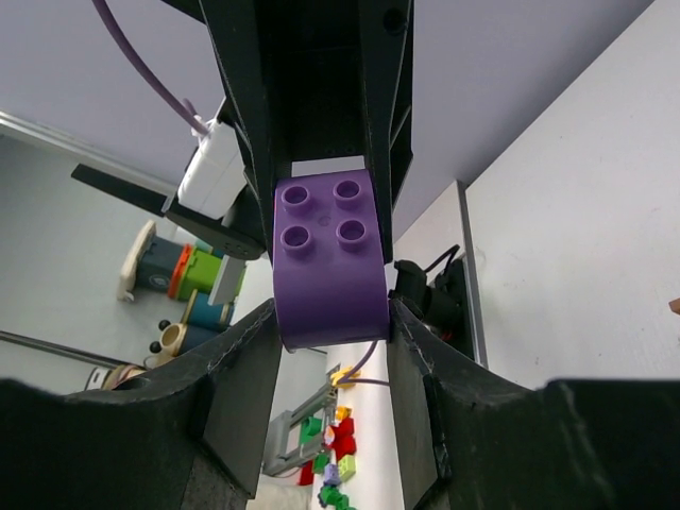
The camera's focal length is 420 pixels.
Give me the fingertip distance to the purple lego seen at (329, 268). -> 37 mm
